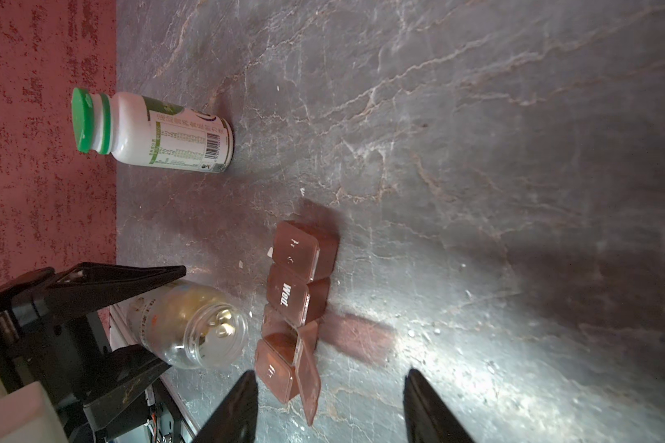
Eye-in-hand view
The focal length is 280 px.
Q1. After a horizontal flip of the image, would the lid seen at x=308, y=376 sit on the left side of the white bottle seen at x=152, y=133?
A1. Yes

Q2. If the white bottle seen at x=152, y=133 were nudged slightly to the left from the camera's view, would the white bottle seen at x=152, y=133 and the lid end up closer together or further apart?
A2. Further apart

